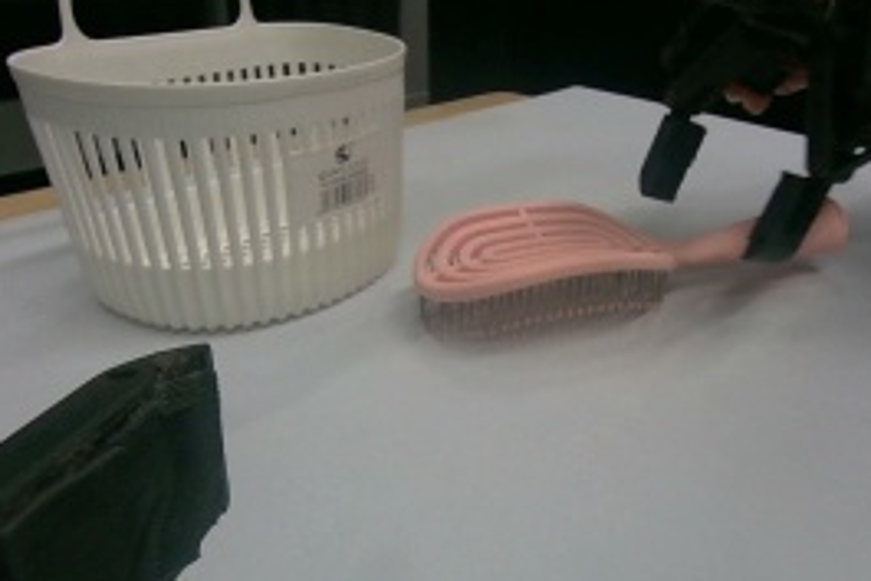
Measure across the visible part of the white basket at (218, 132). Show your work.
Actual span ≈ 13.8 cm
Edge pixels: (37, 141), (399, 141)
Span in the image = 399 - 37 = 362 px
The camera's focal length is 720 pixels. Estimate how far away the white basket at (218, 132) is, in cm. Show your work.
Distance from the camera = focal length · actual span / span in the image = 720 · 13.8 / 362 = 27.4 cm
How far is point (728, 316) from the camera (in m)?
0.33
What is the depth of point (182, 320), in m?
0.29
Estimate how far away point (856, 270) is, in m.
0.38
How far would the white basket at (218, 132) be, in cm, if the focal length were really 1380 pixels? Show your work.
Distance from the camera = focal length · actual span / span in the image = 1380 · 13.8 / 362 = 52.6 cm
